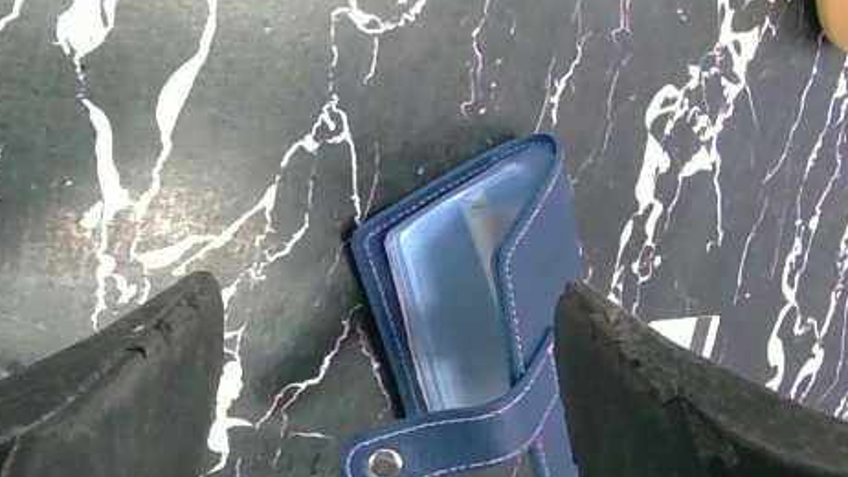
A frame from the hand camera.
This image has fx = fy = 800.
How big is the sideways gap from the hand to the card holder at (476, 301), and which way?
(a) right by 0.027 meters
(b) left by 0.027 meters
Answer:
a
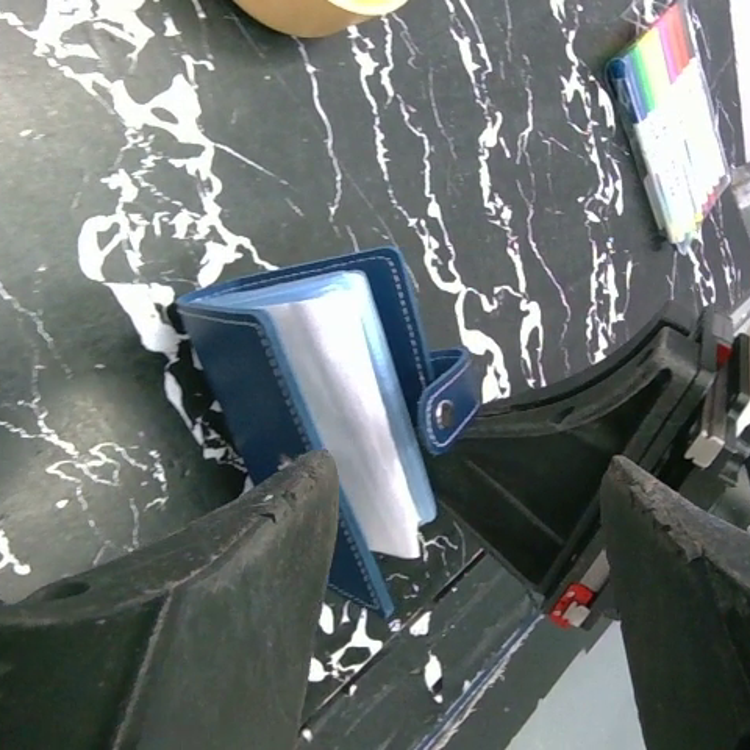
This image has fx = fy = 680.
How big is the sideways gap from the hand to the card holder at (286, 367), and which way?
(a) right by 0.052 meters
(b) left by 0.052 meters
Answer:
b
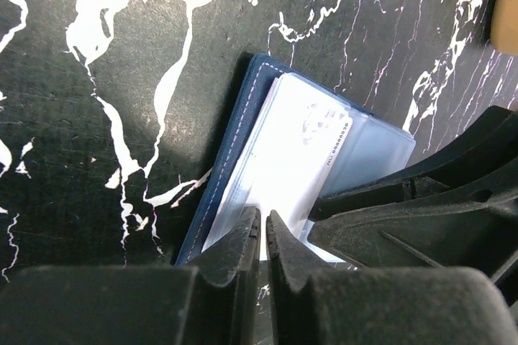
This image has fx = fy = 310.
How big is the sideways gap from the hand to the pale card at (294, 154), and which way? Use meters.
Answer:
right by 0.016 meters
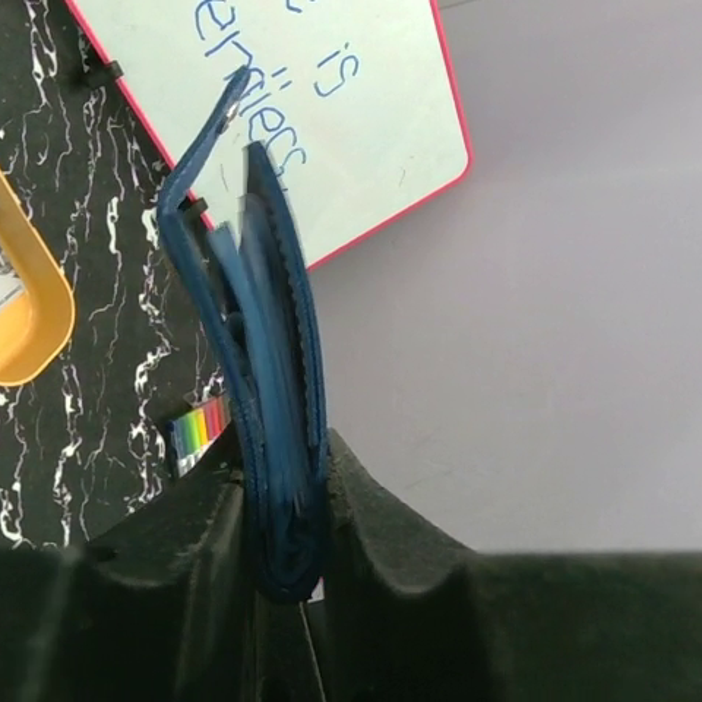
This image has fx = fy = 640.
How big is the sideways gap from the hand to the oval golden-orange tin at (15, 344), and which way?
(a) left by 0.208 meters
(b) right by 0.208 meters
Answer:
a
